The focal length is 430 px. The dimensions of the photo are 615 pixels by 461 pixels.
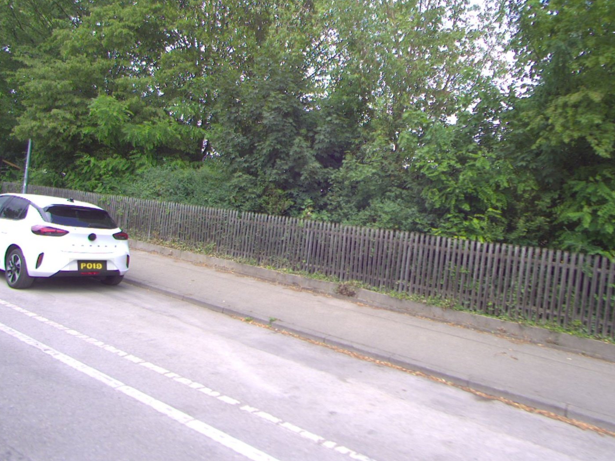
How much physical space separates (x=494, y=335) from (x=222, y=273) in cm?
612

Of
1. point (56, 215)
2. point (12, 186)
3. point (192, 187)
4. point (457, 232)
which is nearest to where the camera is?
point (56, 215)

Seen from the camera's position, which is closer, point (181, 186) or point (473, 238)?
point (473, 238)

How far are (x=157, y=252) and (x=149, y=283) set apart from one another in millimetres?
4081

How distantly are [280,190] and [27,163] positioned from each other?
11676 millimetres

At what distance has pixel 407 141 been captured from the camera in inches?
348

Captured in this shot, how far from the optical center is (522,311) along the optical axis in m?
6.95

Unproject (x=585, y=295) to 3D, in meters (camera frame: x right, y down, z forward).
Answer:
(4.32, 0.97, 6.40)

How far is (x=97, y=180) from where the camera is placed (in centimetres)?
1583

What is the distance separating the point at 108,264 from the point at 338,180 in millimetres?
4848

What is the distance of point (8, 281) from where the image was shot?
706cm

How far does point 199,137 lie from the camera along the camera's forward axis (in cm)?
1569

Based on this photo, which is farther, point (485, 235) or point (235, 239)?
point (235, 239)

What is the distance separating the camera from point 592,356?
6.16 m

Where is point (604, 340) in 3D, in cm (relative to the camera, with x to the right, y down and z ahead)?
(450, 161, 621)

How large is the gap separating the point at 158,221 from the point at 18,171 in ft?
35.6

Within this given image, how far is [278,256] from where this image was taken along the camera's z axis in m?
10.1

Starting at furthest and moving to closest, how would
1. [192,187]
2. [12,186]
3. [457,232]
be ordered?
[12,186] > [192,187] > [457,232]

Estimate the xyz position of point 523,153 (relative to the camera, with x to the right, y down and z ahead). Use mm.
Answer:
(4593, -1560, 8835)

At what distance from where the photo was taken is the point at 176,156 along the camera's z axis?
15577 millimetres

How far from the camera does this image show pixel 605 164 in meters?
7.00

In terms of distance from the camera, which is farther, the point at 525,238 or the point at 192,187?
the point at 192,187

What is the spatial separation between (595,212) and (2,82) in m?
21.7
